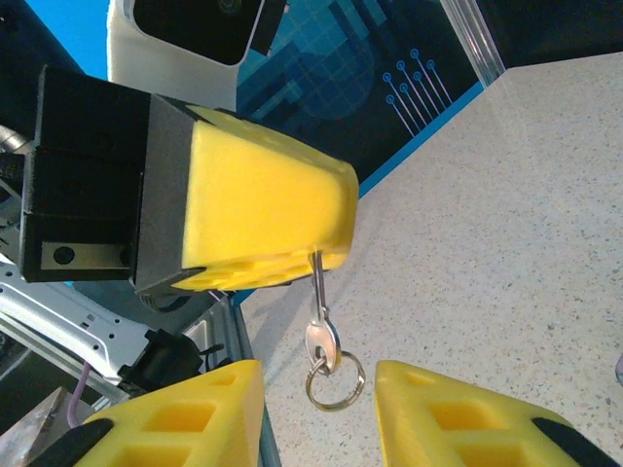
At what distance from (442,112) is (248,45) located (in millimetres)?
775

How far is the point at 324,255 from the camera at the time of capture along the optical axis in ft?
0.303

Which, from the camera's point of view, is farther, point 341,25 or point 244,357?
point 341,25

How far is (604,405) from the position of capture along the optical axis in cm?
26.0

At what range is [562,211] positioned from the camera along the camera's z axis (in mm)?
406

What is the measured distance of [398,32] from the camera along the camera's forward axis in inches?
29.53

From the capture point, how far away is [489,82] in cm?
81.2

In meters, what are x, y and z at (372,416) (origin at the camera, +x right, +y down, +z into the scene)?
(0.058, 0.175, 0.369)

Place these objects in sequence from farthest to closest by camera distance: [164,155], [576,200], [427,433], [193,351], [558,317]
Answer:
[193,351] > [576,200] > [558,317] > [164,155] > [427,433]

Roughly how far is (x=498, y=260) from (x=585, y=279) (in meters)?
0.089

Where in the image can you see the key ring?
(333, 381)

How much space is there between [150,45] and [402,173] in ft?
2.036

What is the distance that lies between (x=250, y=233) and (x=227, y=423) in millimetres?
39

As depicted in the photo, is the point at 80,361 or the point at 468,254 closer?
the point at 468,254

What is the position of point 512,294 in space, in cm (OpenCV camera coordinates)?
(19.5, 5.6, 37.1)

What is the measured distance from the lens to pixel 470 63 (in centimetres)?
81.0

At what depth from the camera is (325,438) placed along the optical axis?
0.384 metres

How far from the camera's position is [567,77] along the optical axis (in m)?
0.596
